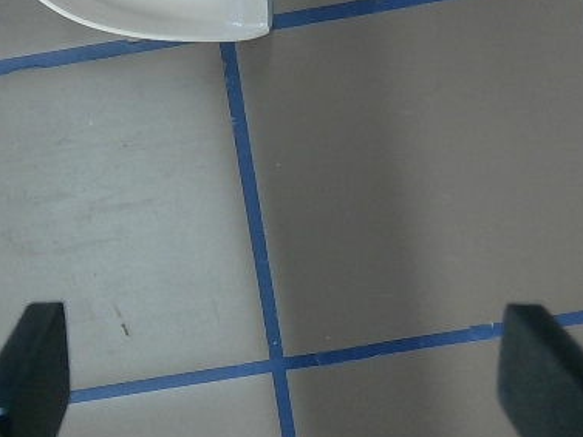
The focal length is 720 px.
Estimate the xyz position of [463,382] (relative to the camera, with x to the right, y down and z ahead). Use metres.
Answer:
(0.117, 0.112, 0.514)

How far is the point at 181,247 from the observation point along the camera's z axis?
0.475 m

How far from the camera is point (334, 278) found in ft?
1.608

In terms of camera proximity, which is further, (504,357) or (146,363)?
(146,363)

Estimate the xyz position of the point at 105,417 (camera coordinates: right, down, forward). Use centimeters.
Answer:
(-12.6, 13.5, 48.8)

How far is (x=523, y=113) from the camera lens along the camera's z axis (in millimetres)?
485

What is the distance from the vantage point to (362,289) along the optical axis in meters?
0.494

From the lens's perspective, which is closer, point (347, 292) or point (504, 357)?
point (504, 357)

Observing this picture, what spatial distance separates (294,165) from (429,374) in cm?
17.2

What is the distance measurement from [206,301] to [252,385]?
6.7 centimetres

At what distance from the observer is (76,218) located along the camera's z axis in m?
0.462

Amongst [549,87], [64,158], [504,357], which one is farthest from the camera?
[549,87]

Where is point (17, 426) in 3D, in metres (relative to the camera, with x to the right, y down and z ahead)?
(-0.041, 0.032, 0.107)

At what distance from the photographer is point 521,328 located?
14.0 centimetres

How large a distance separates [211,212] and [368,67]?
140mm

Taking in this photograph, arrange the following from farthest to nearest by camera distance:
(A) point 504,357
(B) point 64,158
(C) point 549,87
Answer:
1. (C) point 549,87
2. (B) point 64,158
3. (A) point 504,357

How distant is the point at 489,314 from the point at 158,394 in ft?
0.759

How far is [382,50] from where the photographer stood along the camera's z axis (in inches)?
18.31

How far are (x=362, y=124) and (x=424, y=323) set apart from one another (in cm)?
14.3

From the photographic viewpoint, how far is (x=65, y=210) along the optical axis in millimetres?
460

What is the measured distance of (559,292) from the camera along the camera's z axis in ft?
1.676

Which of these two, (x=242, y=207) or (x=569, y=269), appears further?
(x=569, y=269)

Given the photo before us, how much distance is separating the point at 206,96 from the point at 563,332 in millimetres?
354
